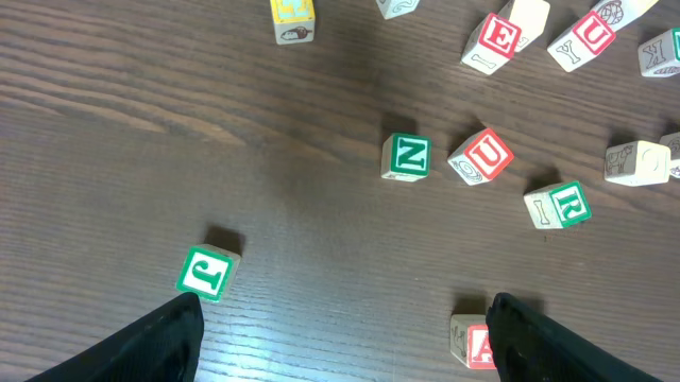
the green-marked cube located at column 407, row 149 left/right from fingers (metres; positive means right):
0.047
distance from fingertips to the block located at column 482, row 155 (metres):
0.202
the green-marked cube located at column 407, row 149 depth along approach from the fingertips (metres):
0.167
